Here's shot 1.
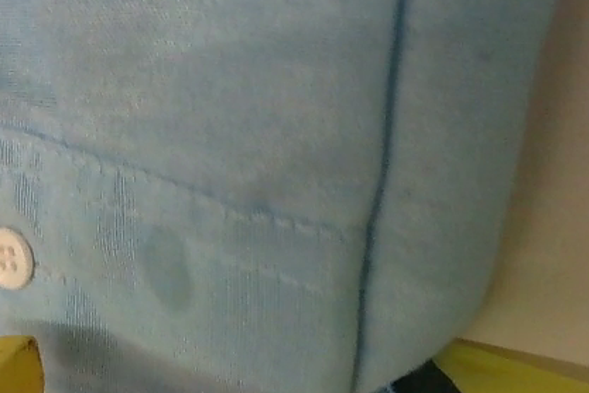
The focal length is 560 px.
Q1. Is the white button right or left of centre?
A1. left

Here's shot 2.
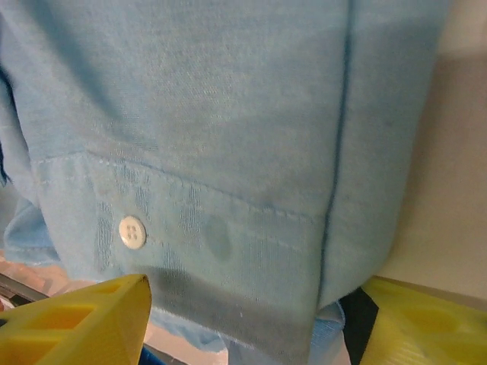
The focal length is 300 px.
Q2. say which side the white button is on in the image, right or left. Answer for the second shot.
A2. left

